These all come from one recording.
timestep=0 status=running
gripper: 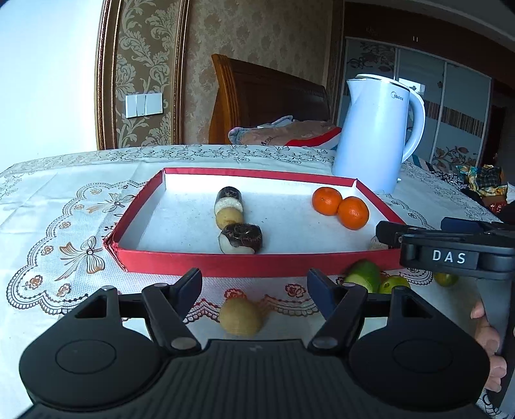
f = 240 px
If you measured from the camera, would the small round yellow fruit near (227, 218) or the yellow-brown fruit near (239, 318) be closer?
The yellow-brown fruit.
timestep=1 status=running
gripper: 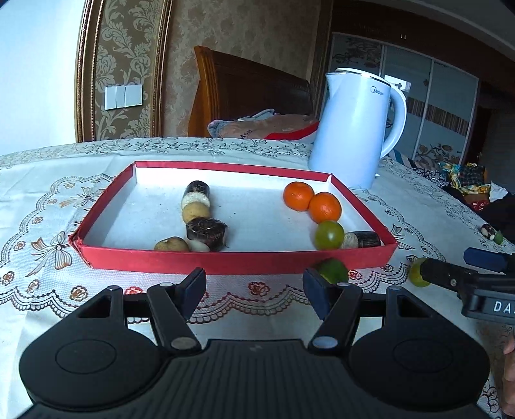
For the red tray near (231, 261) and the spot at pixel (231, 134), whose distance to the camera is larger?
The spot at pixel (231, 134).
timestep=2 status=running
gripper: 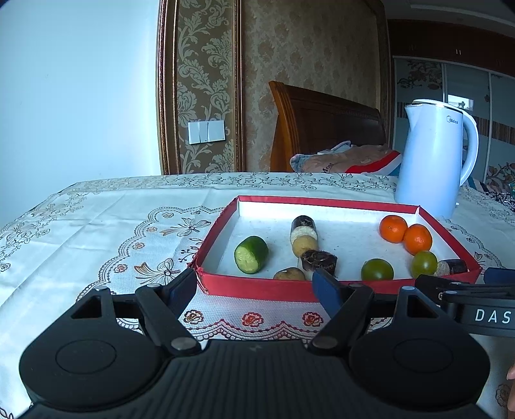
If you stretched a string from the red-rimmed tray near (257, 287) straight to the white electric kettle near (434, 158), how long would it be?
0.42 m.
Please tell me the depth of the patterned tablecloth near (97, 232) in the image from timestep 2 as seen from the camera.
0.34 m.
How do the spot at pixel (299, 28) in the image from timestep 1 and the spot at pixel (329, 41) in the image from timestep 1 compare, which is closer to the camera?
The spot at pixel (299, 28) in the image from timestep 1.
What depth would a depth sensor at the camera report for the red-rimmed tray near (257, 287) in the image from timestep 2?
0.21 m.
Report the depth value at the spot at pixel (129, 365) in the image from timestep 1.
0.05 m.
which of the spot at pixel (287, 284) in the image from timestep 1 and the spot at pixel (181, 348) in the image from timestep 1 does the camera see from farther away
The spot at pixel (287, 284) in the image from timestep 1.
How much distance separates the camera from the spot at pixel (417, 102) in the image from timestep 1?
2.64 m.
